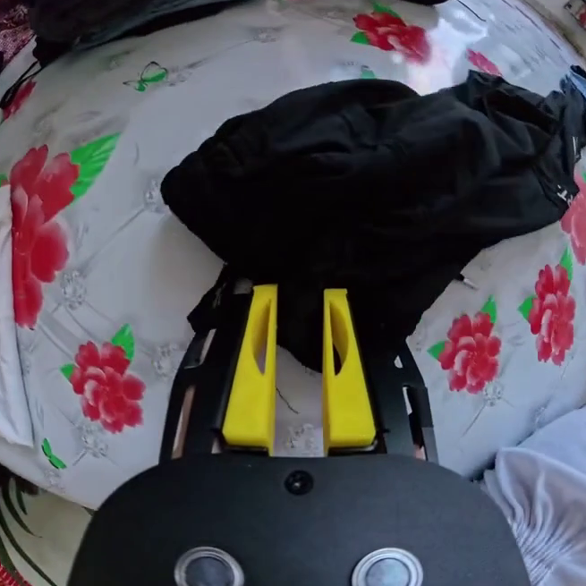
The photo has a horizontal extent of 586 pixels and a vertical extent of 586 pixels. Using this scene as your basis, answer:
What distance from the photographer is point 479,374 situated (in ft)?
0.588

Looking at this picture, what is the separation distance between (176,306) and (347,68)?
0.268 metres

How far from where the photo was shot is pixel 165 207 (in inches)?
6.48

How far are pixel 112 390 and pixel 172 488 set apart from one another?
0.154 metres

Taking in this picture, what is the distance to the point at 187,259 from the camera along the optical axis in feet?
0.539

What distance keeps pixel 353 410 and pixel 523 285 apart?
251mm

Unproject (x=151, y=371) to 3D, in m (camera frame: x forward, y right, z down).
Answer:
(0.157, -0.100, 0.055)

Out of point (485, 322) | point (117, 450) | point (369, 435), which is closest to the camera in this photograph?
point (369, 435)

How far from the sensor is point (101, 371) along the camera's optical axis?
15.2 centimetres

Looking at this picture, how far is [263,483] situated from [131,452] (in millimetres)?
174

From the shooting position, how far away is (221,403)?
0.228ft

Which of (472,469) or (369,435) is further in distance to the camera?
(472,469)

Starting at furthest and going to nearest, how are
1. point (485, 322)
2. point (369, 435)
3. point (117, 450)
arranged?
1. point (485, 322)
2. point (117, 450)
3. point (369, 435)

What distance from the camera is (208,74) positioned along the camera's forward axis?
17.3cm

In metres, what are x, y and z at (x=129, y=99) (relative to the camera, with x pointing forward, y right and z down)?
(0.164, -0.155, -0.177)

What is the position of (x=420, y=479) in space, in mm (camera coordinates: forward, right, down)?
(44, 29, 44)

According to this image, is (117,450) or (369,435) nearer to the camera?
(369,435)

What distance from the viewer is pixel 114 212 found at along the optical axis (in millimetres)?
160

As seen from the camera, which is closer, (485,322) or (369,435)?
(369,435)

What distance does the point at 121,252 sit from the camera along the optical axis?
0.523 feet

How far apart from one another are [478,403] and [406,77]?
337 mm

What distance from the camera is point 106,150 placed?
0.524 feet

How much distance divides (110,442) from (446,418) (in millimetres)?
273
